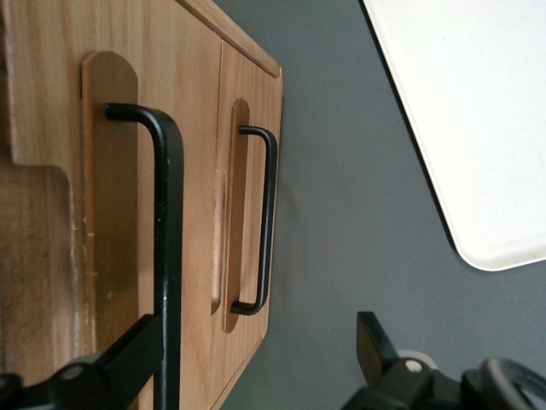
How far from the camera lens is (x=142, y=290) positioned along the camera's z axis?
17.2cm

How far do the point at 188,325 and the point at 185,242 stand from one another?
2.53 inches

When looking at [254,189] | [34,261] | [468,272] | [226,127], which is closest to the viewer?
[34,261]

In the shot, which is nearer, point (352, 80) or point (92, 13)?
point (92, 13)

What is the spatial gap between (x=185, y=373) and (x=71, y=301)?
0.133 metres

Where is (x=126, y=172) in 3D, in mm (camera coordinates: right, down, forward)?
(-71, -15, 153)

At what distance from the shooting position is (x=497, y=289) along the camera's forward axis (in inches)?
14.17

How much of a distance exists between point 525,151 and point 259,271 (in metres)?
0.296

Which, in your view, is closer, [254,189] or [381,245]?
[254,189]

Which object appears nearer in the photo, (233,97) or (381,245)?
(233,97)

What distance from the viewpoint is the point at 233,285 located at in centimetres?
30.3

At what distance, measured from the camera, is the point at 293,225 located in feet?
1.381

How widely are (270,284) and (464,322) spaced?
236 mm

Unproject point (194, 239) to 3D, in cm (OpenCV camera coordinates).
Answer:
(-5.9, 2.4, 23.3)

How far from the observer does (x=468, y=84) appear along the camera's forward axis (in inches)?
13.38

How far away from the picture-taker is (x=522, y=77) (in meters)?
0.326

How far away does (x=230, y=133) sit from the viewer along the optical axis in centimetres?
26.8

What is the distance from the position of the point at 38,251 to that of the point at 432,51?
38.3 centimetres

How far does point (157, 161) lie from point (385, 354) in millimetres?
110

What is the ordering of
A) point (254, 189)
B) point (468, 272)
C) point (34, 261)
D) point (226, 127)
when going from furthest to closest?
point (468, 272) → point (254, 189) → point (226, 127) → point (34, 261)

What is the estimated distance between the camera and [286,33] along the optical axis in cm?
38.7

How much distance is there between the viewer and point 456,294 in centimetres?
37.3

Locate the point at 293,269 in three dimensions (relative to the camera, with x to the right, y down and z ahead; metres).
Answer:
(0.021, 0.084, 0.430)
